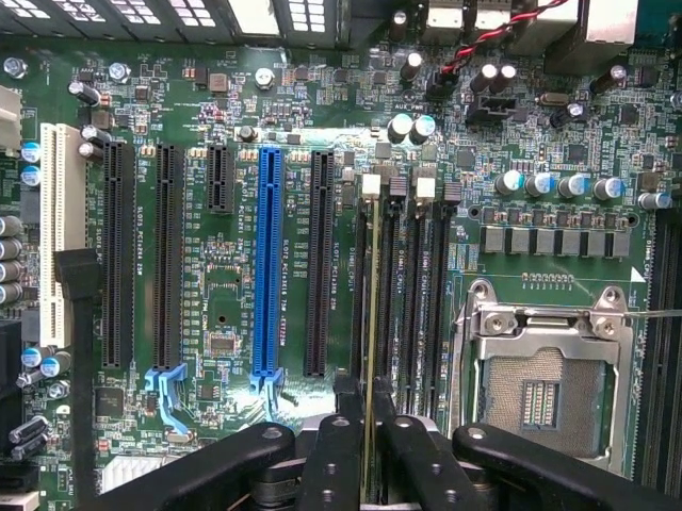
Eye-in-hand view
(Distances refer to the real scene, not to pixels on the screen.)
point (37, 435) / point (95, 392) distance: 3.0 centimetres
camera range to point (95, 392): 17.7 centimetres
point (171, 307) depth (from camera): 16.9 centimetres
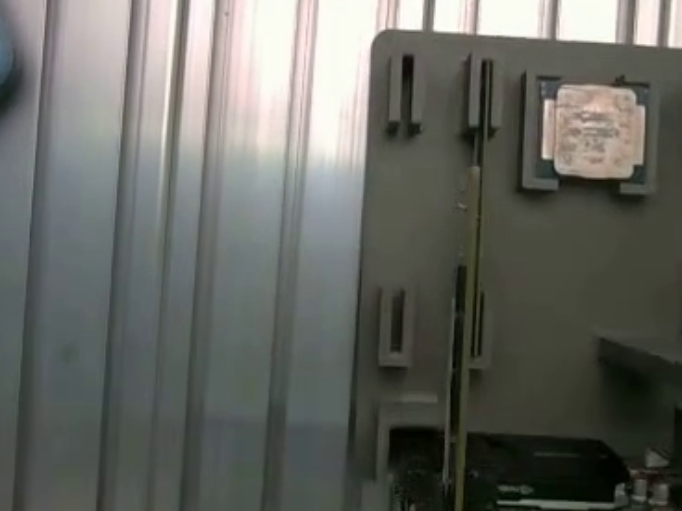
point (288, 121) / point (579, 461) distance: 20.6 centimetres
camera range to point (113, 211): 35.9 centimetres
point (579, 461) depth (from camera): 29.4 centimetres
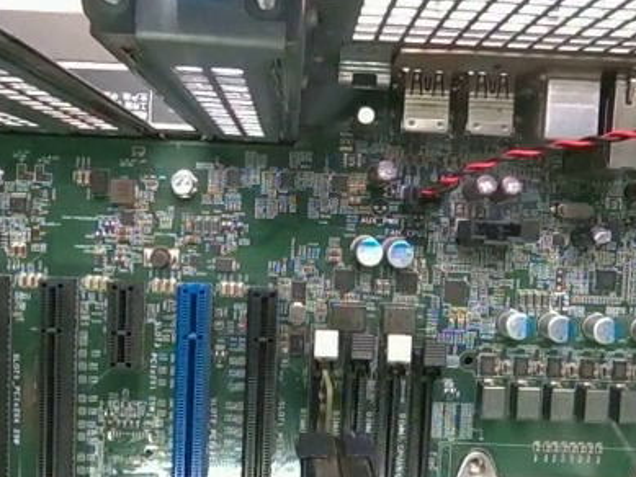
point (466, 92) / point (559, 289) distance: 6.8 centimetres
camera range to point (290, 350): 19.5 centimetres
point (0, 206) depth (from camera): 19.2 centimetres
